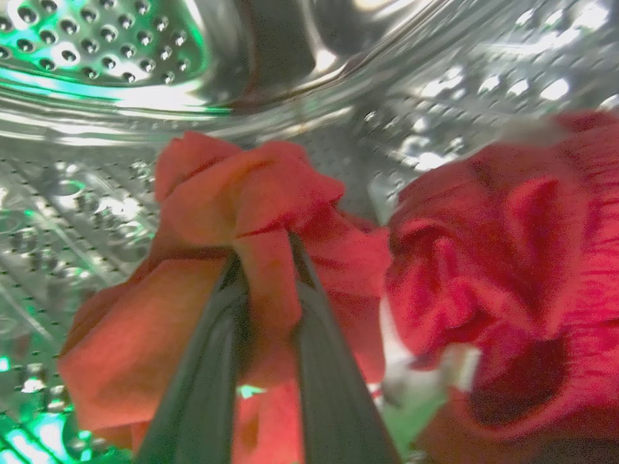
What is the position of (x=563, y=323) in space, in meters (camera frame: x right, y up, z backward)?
(0.109, -0.040, -0.146)

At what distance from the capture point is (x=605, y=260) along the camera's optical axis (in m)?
0.141

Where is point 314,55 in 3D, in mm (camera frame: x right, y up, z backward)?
(5, 157, -277)

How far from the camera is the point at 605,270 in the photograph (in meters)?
0.141

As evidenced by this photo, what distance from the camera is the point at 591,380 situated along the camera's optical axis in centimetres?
13.4

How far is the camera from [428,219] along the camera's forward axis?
7.17 inches

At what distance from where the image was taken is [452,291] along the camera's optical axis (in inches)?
6.60

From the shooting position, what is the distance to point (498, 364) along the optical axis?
6.13 inches

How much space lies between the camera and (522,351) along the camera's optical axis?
153mm

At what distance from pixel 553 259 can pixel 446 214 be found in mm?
50

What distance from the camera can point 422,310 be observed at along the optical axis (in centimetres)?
17.5

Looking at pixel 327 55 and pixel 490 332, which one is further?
pixel 327 55

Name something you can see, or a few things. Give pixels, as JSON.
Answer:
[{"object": "red clothes", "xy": [225, 199]}]

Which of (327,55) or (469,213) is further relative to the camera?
(327,55)

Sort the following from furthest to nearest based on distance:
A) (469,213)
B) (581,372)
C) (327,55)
(327,55), (469,213), (581,372)

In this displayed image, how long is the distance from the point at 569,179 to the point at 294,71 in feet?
0.731

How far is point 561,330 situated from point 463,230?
2.33 inches

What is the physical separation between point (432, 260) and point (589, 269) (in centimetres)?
6.3
